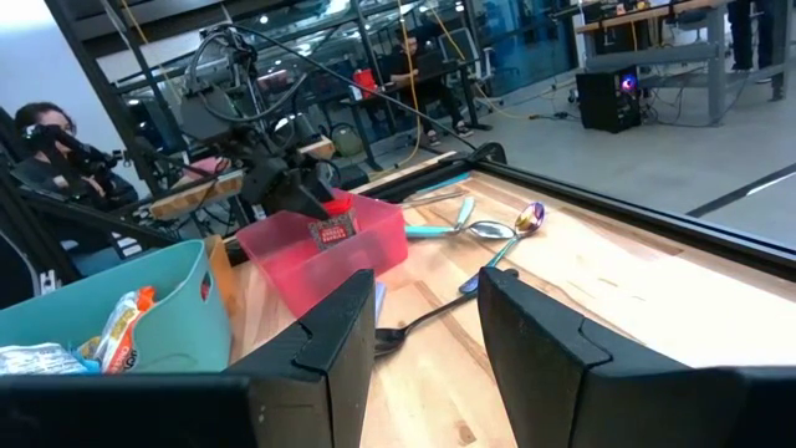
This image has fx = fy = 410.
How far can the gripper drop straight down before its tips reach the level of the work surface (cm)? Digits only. 18.6
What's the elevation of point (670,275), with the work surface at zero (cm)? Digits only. 0.0
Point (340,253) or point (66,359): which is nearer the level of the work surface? point (340,253)
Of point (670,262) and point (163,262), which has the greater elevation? point (163,262)
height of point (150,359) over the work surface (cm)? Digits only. 8.1
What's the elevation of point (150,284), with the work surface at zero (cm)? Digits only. 8.6
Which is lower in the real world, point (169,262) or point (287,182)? point (169,262)
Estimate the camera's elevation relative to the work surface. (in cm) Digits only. 24.7
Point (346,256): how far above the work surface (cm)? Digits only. 4.6
